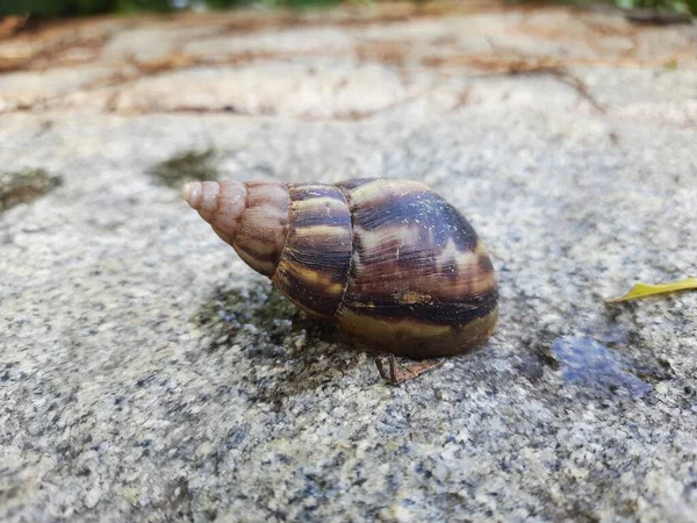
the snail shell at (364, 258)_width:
3.4 cm
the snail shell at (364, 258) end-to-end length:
7.2 cm
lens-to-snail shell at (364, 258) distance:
18.8 cm
